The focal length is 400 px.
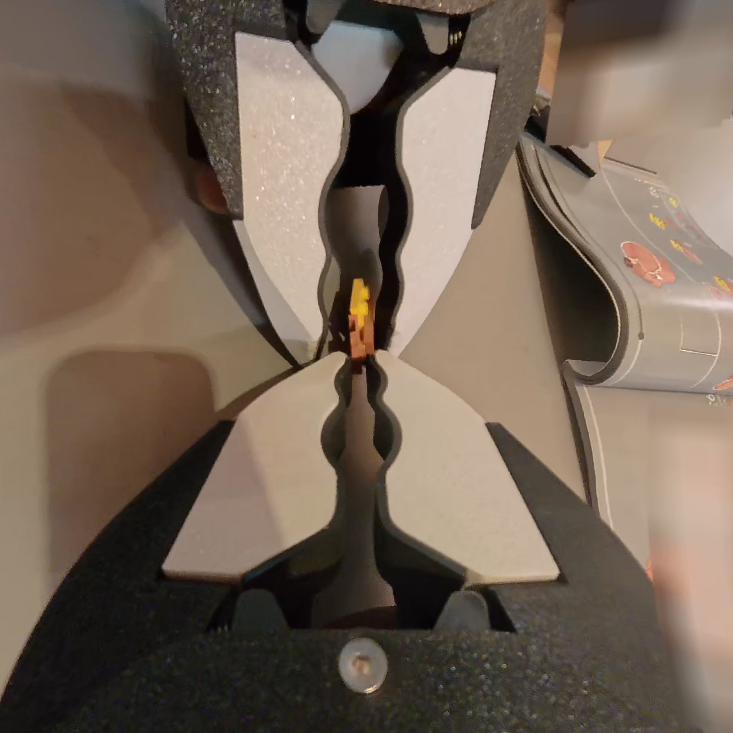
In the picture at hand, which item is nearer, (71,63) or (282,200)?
(282,200)

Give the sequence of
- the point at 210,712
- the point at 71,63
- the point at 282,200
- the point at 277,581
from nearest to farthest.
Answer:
the point at 210,712
the point at 277,581
the point at 282,200
the point at 71,63

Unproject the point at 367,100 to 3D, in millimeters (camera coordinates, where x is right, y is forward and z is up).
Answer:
(0, 130, 82)

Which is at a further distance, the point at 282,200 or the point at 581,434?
the point at 581,434

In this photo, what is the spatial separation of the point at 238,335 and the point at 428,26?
0.106 m

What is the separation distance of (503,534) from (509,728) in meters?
0.029

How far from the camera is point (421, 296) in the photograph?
13.8 centimetres

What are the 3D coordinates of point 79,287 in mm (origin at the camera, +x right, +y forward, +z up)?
(-96, 135, 26)

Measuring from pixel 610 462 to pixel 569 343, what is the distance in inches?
2.40

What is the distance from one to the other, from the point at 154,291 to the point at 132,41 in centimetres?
11.4

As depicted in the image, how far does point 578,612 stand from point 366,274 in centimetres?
14.6

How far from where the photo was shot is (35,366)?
123 mm

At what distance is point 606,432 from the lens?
191 mm

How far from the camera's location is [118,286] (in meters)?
0.140

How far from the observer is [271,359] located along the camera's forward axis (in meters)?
0.151

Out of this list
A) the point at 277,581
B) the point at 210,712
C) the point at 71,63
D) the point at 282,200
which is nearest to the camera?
the point at 210,712

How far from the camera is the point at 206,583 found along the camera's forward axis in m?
0.061

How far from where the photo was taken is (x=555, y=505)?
0.075m

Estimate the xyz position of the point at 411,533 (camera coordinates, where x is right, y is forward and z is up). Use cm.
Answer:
(0.8, 6.9, -2.9)

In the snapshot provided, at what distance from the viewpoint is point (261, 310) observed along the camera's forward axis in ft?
0.511

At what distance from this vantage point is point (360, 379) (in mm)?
161

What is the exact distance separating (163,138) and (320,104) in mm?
93
